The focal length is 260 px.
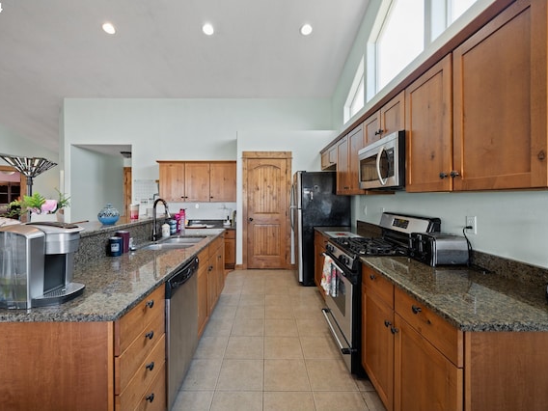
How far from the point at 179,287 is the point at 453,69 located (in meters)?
2.02

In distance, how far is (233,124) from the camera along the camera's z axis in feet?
17.7

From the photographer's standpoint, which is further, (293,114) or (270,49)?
(293,114)

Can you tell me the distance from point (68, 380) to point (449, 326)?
1.49 metres

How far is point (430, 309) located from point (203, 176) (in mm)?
4589

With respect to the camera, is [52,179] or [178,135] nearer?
[178,135]

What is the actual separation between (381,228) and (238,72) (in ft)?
11.9

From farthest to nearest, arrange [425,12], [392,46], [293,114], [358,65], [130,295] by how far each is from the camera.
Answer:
[293,114], [358,65], [392,46], [425,12], [130,295]

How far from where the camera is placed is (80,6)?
3.42 m

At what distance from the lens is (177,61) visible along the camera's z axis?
4.36 m

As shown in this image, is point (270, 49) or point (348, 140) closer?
point (348, 140)

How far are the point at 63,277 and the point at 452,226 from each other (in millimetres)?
2335

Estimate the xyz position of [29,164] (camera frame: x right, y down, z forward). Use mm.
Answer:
(-1789, -301, 1859)

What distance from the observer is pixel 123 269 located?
1.62 m

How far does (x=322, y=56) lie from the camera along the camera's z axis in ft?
14.0

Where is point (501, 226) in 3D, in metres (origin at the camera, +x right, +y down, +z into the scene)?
(1.27, 0.11, 1.49)

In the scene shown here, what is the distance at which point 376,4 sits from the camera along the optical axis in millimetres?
3127

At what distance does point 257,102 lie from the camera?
5.37 metres

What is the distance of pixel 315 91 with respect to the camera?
5160 mm

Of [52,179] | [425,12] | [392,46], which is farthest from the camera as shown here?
[52,179]

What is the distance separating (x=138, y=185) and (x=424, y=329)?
219 inches

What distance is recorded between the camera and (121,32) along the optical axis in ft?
12.5

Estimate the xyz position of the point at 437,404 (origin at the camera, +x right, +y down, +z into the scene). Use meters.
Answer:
(0.67, 0.82, 1.09)
